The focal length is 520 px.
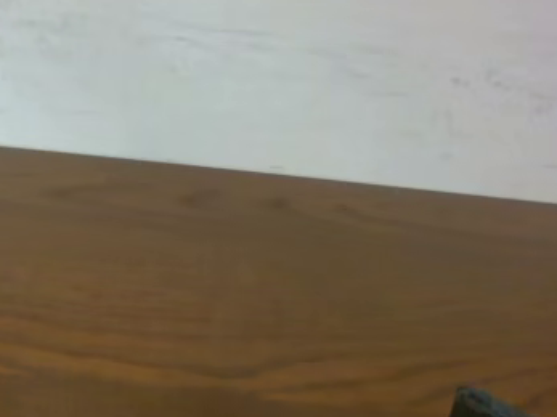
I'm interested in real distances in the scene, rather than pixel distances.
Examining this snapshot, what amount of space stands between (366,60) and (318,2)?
0.080 metres

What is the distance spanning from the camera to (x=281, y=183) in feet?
2.001

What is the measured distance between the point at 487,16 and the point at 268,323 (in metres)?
0.402

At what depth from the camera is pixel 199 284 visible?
0.409m

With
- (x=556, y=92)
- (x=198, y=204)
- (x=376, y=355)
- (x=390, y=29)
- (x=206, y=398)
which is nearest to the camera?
(x=206, y=398)

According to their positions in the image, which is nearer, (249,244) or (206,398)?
(206,398)

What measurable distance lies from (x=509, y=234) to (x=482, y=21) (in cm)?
22.1

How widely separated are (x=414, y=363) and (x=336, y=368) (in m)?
0.059

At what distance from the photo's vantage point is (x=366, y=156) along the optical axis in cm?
63.2

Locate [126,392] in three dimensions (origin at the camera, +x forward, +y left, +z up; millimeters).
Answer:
(298, 91, -111)

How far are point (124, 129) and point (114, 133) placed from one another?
13 millimetres

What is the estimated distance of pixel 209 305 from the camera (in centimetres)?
38.7

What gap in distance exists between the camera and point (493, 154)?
25.60 inches

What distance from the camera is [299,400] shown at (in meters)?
0.323

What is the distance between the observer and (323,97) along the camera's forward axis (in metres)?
0.596

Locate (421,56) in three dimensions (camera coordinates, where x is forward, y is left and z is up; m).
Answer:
(0.590, -0.146, 0.159)

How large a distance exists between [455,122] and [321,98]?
153 mm

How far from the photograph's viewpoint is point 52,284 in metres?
0.372

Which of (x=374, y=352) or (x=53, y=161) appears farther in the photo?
(x=53, y=161)

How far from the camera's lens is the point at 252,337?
1.199 feet

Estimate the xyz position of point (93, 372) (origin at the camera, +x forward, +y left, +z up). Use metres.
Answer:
(0.305, 0.114, -0.102)

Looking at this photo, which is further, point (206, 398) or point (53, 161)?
point (53, 161)

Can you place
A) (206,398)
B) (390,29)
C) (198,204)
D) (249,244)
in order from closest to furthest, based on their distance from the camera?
(206,398), (249,244), (198,204), (390,29)
